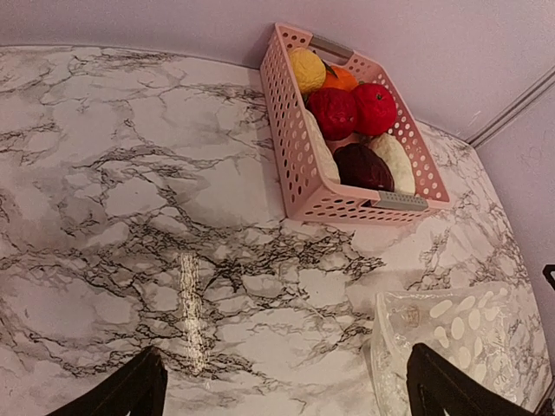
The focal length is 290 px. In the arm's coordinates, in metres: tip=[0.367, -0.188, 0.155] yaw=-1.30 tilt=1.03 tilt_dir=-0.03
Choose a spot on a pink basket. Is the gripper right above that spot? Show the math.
Pink basket: pixel (313, 198)
Spot straight below the gripper: (206, 365)
Error right in the picture ≈ 0.076 m
Error up in the picture ≈ 0.147 m
Picture right, in the arm's axes = (cos(yaw), sin(yaw)) = (cos(-1.30), sin(-1.30)) = (0.267, -0.964)
Picture up, in the arm's axes = (-sin(yaw), cos(yaw)) = (0.964, 0.267)
Move = error right * picture right + error up * picture up = 0.076 * (0.267, -0.964) + 0.147 * (0.964, 0.267) = (0.162, -0.034) m
New position = tip + move = (0.367, -0.188) + (0.162, -0.034) = (0.529, -0.222) m
Length of the move = sqrt(0.162^2 + (-0.034)^2) = 0.166 m
Lined up (within 0.02 m)? 0.166 >= 0.02, so no
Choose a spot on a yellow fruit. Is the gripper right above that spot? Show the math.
Yellow fruit: pixel (309, 68)
Spot straight below the gripper: (206, 365)
Error right in the picture ≈ 0.077 m
Error up in the picture ≈ 0.343 m
Picture right, in the arm's axes = (cos(yaw), sin(yaw)) = (cos(-1.30), sin(-1.30)) = (0.267, -0.964)
Picture up, in the arm's axes = (-sin(yaw), cos(yaw)) = (0.964, 0.267)
Move = error right * picture right + error up * picture up = 0.077 * (0.267, -0.964) + 0.343 * (0.964, 0.267) = (0.351, 0.017) m
New position = tip + move = (0.367, -0.188) + (0.351, 0.017) = (0.718, -0.171) m
Length of the move = sqrt(0.351^2 + 0.017^2) = 0.351 m
Lined up (within 0.02 m)? 0.351 >= 0.02, so no
